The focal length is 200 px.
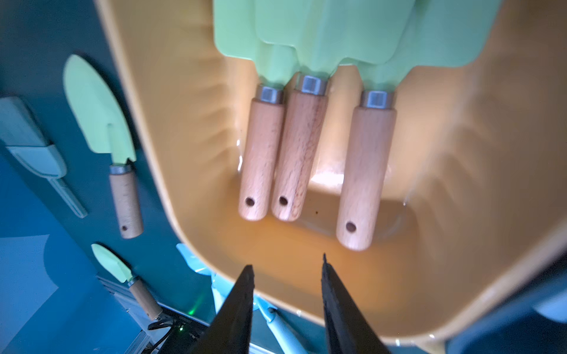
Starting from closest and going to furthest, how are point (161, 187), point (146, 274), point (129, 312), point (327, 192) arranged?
1. point (161, 187)
2. point (327, 192)
3. point (146, 274)
4. point (129, 312)

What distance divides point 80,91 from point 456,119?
11.49 inches

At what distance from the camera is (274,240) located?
0.504 ft

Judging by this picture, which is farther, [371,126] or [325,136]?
[325,136]

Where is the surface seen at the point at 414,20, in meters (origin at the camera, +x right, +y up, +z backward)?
(0.053, 0.056, -0.081)

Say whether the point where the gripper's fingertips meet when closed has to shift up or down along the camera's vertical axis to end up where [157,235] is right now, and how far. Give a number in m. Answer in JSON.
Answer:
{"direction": "down", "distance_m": 0.042}

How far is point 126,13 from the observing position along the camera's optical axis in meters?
0.072

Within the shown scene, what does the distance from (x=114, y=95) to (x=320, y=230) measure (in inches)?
8.46

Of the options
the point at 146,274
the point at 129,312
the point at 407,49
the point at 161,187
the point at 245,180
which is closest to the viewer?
the point at 407,49

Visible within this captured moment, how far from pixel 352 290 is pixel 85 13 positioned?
0.267 meters

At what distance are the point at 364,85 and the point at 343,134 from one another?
3.5cm

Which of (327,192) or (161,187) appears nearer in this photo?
(161,187)

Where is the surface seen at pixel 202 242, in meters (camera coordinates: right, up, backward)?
(-0.054, -0.047, -0.133)

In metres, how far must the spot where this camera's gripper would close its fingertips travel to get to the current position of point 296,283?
0.046

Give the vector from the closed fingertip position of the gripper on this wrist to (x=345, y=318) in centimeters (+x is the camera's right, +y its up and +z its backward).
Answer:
(1.6, 0.3, 2.7)

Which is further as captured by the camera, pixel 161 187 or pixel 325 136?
pixel 325 136

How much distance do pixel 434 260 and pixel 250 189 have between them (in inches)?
4.35

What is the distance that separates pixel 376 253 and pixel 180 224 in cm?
13.2

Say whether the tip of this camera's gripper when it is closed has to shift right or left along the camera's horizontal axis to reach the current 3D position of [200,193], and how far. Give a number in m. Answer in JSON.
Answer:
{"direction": "left", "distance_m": 0.060}

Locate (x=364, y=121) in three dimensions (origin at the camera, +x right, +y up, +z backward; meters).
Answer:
(0.040, 0.021, -0.098)

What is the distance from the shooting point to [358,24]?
8.8cm

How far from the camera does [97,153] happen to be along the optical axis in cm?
24.0

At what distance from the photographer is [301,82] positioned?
102mm

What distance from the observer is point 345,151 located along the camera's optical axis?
0.428 feet

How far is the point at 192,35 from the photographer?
3.84 inches

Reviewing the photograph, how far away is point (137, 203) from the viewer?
0.769 ft

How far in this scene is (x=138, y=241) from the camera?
32.3cm
